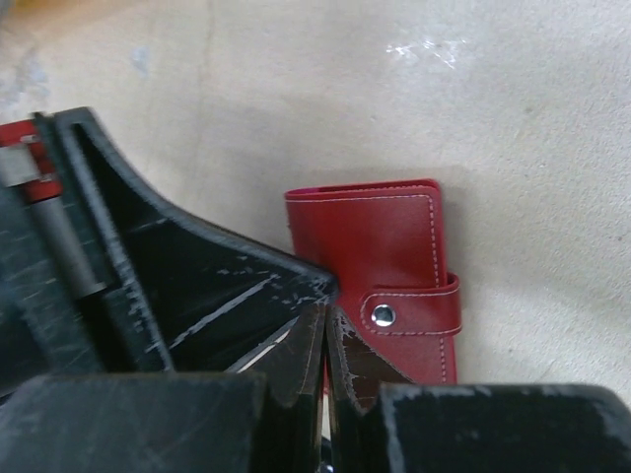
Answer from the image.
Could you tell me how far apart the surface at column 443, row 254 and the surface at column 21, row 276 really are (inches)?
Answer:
~5.4 in
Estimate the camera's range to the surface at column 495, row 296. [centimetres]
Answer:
~17.7 cm
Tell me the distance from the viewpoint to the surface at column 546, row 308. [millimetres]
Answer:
~167 mm
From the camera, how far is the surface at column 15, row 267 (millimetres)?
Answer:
~109 mm
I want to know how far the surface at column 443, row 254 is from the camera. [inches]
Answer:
~6.5 in
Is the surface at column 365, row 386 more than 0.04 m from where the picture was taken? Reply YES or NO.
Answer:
YES
